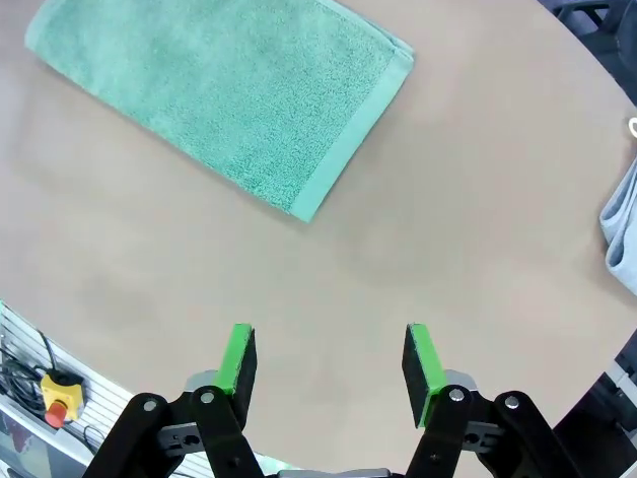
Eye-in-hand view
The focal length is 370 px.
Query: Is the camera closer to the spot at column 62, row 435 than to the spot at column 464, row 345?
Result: no
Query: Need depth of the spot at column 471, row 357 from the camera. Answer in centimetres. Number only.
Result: 36.4
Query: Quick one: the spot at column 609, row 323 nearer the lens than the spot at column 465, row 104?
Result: no
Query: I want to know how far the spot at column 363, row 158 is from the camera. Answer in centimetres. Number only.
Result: 30.5
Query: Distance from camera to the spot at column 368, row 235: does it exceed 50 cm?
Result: no
